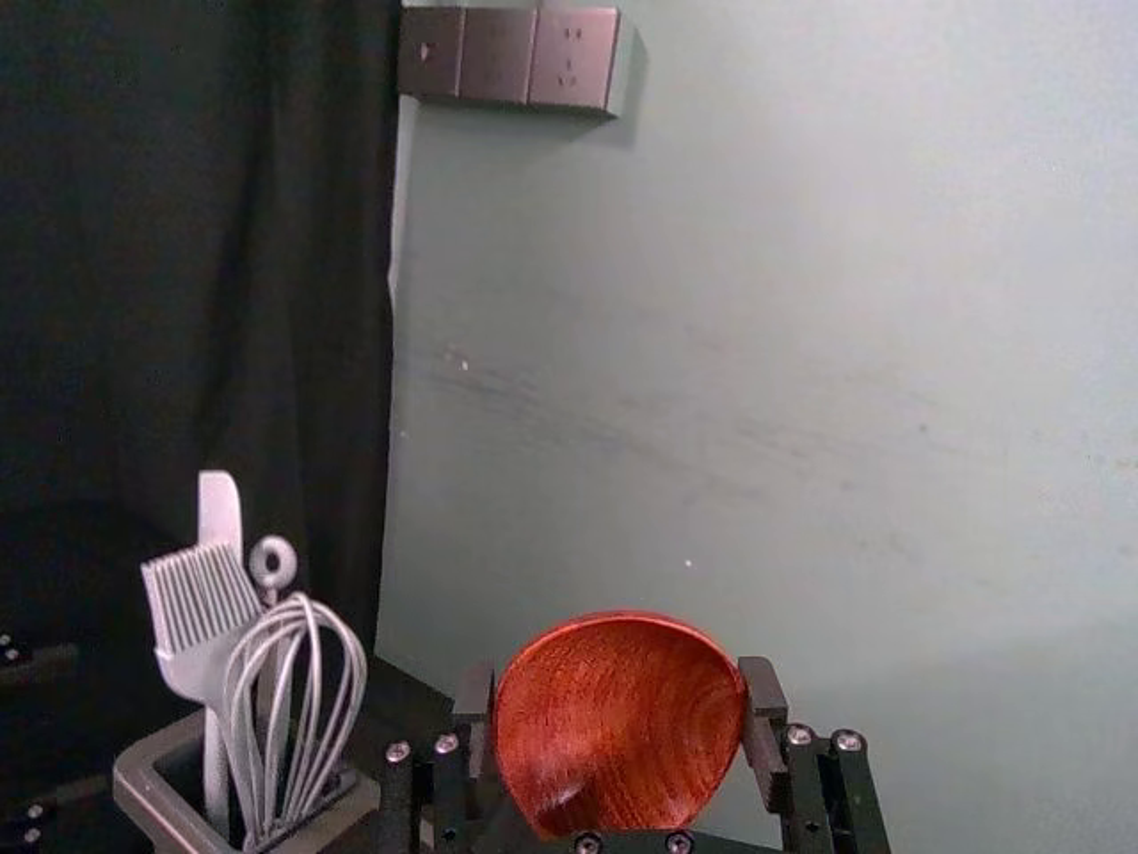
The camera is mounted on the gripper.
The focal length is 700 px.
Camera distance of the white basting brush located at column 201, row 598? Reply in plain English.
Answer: 0.238 m.
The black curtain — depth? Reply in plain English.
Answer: Estimated at 0.705 m.
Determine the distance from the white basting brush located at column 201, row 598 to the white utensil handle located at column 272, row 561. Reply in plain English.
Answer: My estimate is 0.035 m.
